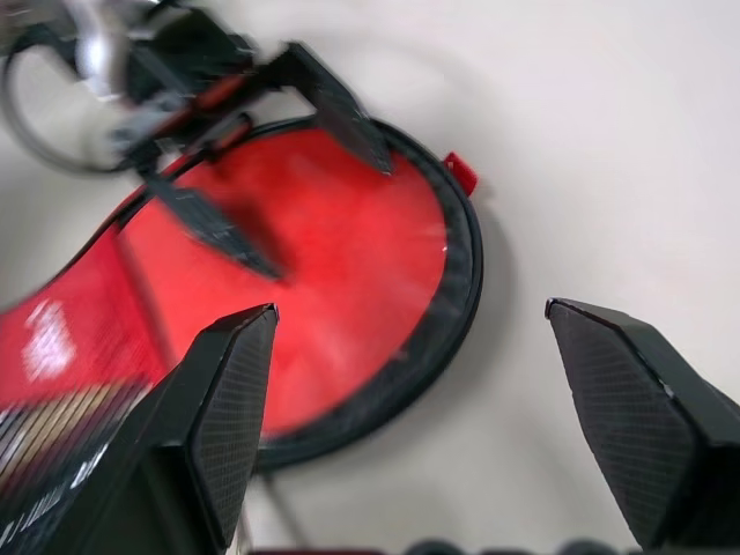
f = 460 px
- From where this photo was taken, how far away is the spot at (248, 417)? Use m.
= 0.081
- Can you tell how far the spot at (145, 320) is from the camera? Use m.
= 0.204
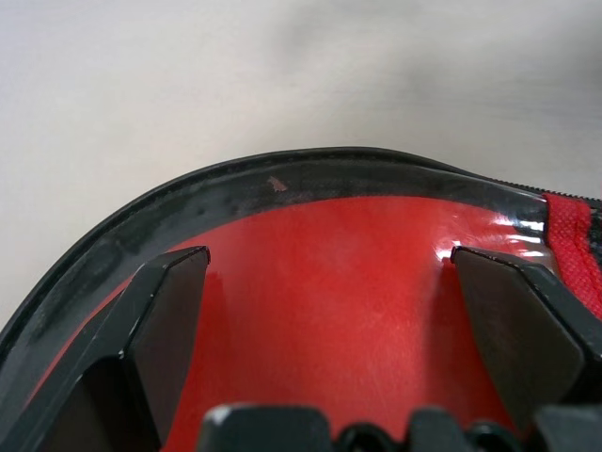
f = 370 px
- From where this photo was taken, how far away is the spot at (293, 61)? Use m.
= 0.182
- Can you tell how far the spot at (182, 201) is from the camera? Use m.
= 0.127
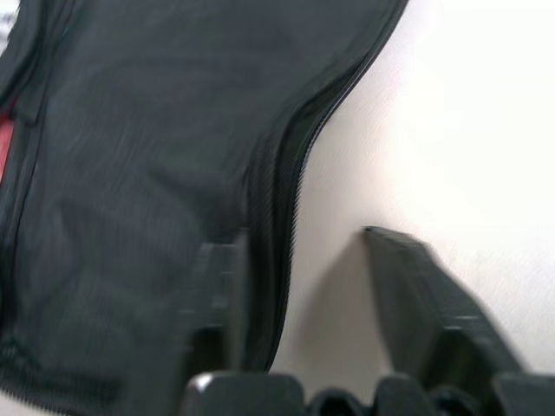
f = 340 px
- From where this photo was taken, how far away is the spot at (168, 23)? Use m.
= 0.152
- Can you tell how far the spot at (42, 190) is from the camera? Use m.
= 0.144
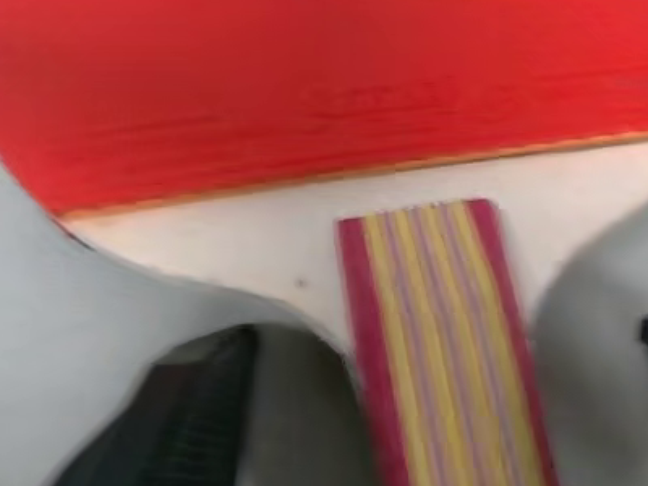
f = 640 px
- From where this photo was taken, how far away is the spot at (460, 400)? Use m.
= 0.089
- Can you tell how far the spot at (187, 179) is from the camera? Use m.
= 0.109
